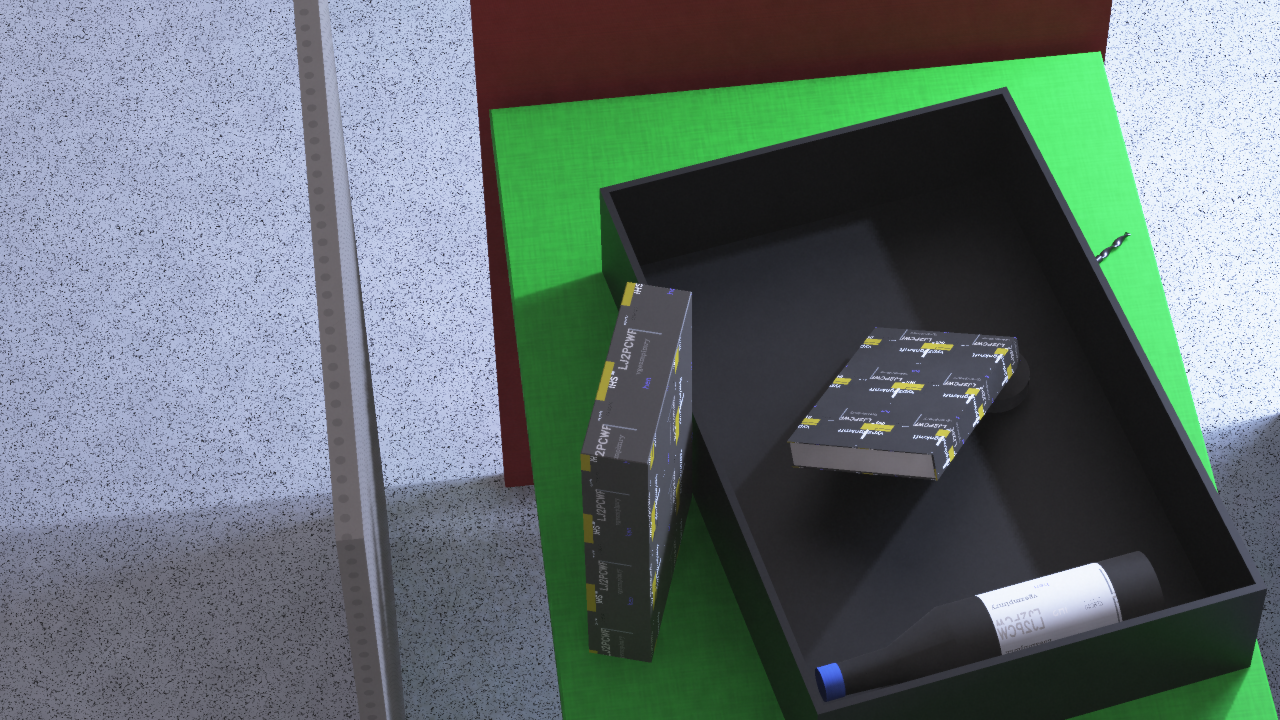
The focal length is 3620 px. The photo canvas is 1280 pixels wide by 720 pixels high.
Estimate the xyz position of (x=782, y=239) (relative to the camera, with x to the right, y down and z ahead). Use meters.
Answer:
(0.135, -0.114, 3.434)

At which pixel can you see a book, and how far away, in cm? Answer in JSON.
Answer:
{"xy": [905, 403], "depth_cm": 320.3}

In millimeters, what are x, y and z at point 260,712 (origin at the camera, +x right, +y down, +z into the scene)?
(-407, 378, 3885)

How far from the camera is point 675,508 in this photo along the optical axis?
10.312ft

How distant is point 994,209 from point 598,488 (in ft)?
2.198

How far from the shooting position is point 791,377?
3.332 meters

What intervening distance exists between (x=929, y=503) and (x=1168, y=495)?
212 mm

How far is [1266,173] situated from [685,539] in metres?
1.376

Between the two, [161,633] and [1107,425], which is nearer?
[1107,425]

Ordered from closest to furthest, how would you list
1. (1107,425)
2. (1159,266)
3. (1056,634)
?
1. (1056,634)
2. (1107,425)
3. (1159,266)

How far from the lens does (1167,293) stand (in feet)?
13.866

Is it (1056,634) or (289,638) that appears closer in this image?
(1056,634)

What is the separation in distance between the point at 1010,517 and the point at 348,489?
837 mm

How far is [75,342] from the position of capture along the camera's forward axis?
4.202 metres

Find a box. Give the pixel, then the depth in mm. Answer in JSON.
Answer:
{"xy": [638, 471], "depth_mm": 2925}

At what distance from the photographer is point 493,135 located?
3.525 m

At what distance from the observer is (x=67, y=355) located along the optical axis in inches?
164.97

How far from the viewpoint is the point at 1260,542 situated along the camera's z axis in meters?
4.006

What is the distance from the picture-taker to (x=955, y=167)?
3.451 meters
